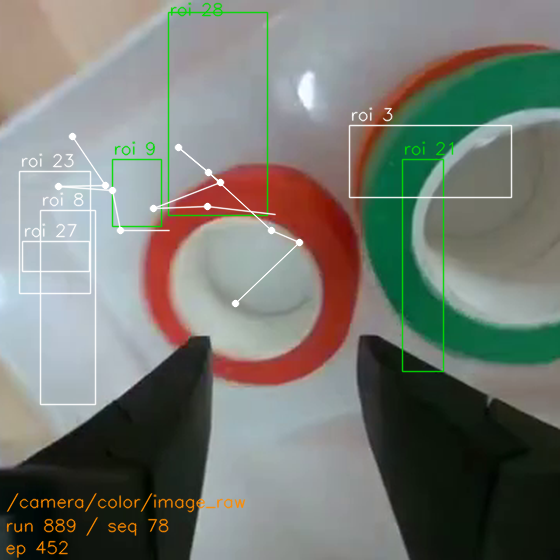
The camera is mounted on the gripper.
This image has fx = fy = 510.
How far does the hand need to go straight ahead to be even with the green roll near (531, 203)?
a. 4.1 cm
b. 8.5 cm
a. 4.1 cm
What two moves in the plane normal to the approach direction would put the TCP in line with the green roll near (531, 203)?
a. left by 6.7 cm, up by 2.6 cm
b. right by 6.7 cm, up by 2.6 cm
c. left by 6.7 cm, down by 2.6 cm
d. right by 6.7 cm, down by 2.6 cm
b. right by 6.7 cm, up by 2.6 cm
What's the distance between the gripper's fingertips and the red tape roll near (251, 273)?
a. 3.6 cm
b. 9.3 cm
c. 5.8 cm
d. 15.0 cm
c. 5.8 cm
